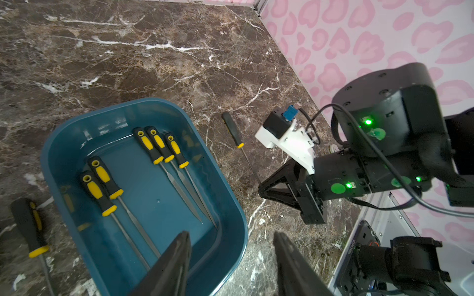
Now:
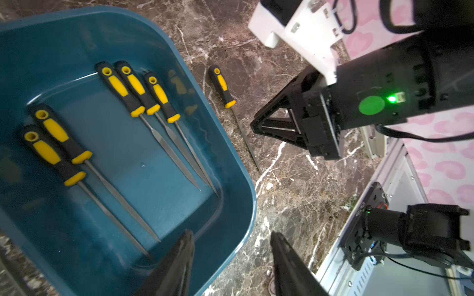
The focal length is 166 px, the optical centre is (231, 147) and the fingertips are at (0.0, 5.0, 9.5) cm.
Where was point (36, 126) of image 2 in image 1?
[90, 171]
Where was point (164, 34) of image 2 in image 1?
[180, 108]
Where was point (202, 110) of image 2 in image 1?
[205, 158]
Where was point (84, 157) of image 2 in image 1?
[118, 194]
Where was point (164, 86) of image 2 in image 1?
[178, 141]
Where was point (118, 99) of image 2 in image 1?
[145, 151]
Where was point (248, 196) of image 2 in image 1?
[241, 227]
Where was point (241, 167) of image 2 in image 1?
[236, 203]
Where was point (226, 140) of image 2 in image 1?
[224, 181]
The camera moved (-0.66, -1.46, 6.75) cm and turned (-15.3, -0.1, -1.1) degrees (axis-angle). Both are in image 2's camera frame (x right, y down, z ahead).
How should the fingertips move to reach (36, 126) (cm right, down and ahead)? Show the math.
Match in image 1: (90, 171)
Lens distortion: small
Corrected for the turn = (90, 171) rotated by (15.3, 0.1, 1.1) degrees = (91, 124)
Shift in x = 91 - 36 = 55 px
Pixels from centre = 91 - 231 = -140 px
Depth = (focal length * move right - pixels from centre * move ahead) / shift = (166 * (-0.66) - (-140) * 6.75) / 55 = (-109.56 - (-945)) / 55 = 835.44 / 55 = 15.2 cm
Right of the camera = (x - centre x) * depth / focal length = (36 - 231) * 15.2 / 166 = -17.9 cm
Down from the camera = (y - centre y) * depth / focal length = (126 - 147) * 15.2 / 166 = -1.9 cm
From the fingertips = (right, down, depth) - fingertips = (-17.9, -1.9, 15.2) - (0.0, 5.0, 9.5) = (-17.9, -6.9, 5.7) cm
Between the fingers? no
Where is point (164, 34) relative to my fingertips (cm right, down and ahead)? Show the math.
Match in image 1: (180, 108)
Lens distortion: small
Corrected for the turn = (180, 108) rotated by (15.3, 0.1, 1.1) degrees = (176, 56)
Shift in y = 56 - 34 = 22 px
Pixels from centre = 56 - 147 = -91 px
Depth = (focal length * move down - pixels from centre * move ahead) / shift = (166 * (-1.46) - (-91) * 6.75) / 22 = (-242.36 - (-614.25)) / 22 = 371.89 / 22 = 16.9 cm
Right of the camera ≈ -6.8 cm
Down from the camera ≈ -10.8 cm
From the fingertips = (right, down, depth) - fingertips = (-6.8, -10.8, 16.9) - (0.0, 5.0, 9.5) = (-6.8, -15.8, 7.4) cm
Between the fingers? no
